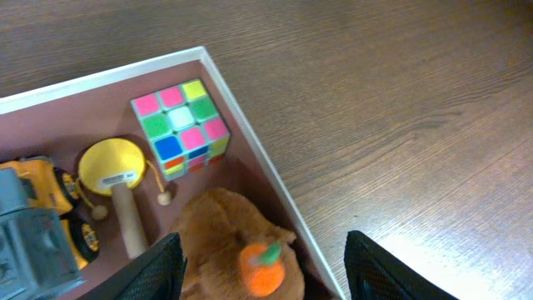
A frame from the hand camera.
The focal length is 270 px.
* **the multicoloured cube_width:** 5.5 centimeters
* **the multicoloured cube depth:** 20.3 centimeters
